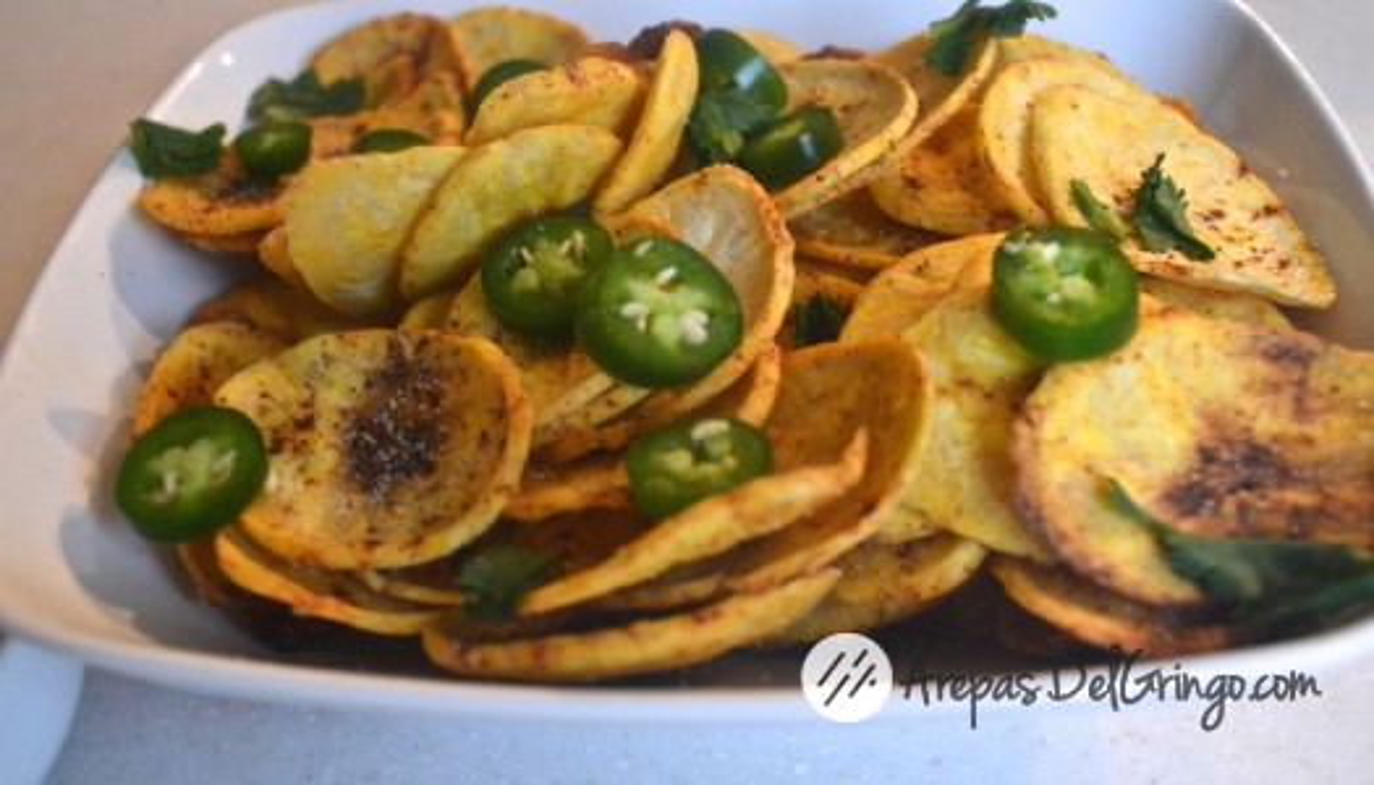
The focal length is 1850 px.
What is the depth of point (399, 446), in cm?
28.0
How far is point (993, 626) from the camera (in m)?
0.27
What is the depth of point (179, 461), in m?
0.27
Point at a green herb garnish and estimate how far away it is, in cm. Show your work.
Location: (304, 98)
Opposite edges: (249, 103), (365, 92)
Apparent size = sqrt((365 - 249)^2 + (103 - 92)^2) = 117 px
Actual size ≈ 2.3 cm
Distance from the camera = focal length * actual size / apparent size = 1850 * 2.3 / 117 = 36.4 cm
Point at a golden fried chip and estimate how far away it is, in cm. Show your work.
Location: (634, 639)
Opposite edges: (440, 665), (833, 582)
Apparent size = sqrt((833 - 440)^2 + (665 - 582)^2) = 402 px
Actual size ≈ 5.3 cm
Distance from the camera = focal length * actual size / apparent size = 1850 * 5.3 / 402 = 24.4 cm
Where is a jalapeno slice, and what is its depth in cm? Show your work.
Location: (658, 315)
Opposite edges: (577, 312), (741, 317)
Apparent size = sqrt((741 - 577)^2 + (317 - 312)^2) = 164 px
Actual size ≈ 2.4 cm
Distance from the camera = focal length * actual size / apparent size = 1850 * 2.4 / 164 = 27.1 cm
